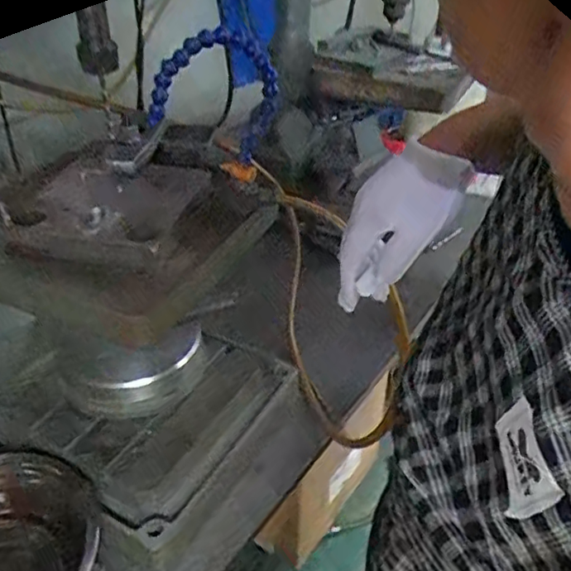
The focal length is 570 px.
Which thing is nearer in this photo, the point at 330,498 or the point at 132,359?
the point at 132,359

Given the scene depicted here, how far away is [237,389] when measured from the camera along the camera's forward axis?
72.0 centimetres

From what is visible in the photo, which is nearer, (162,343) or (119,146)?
(119,146)

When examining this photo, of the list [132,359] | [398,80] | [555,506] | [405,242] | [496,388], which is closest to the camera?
[555,506]

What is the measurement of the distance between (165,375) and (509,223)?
1.514 feet

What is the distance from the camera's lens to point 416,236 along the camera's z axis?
43.2cm

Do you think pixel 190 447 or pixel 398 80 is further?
pixel 398 80

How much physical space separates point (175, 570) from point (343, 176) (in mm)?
760

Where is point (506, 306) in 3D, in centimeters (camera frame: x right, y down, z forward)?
(10.4, 1.0, 26.9)

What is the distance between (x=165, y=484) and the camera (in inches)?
24.64

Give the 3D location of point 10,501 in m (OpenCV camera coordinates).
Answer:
(-0.297, 0.234, 0.614)

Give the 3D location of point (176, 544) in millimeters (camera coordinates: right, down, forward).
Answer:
(-113, 270, 592)

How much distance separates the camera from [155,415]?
66.6cm

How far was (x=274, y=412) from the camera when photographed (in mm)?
732

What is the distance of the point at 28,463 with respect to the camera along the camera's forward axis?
24.68 inches

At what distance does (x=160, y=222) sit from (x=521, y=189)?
0.317m

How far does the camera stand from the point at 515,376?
257 millimetres

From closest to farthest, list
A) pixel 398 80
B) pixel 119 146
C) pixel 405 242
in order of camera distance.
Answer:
pixel 405 242 → pixel 119 146 → pixel 398 80

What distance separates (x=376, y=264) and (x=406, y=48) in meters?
0.728

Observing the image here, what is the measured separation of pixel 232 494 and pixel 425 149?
0.439 meters

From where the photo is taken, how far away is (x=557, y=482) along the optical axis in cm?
21.7

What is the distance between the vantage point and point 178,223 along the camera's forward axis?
535 millimetres

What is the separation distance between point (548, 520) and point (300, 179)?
0.936m
